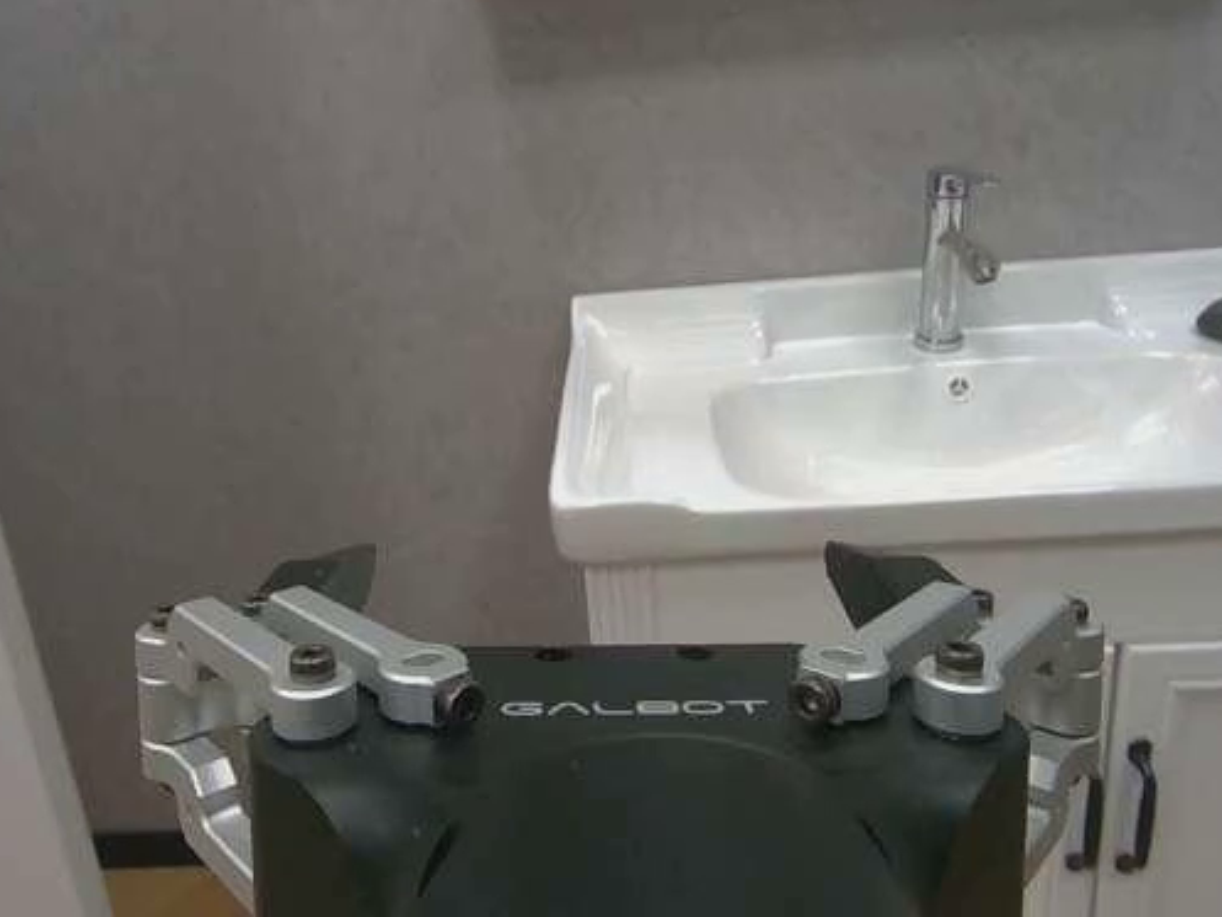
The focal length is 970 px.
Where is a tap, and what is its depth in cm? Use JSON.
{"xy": [955, 259], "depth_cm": 100.0}
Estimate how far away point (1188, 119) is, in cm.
103.0
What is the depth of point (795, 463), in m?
0.993
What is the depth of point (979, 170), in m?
1.059
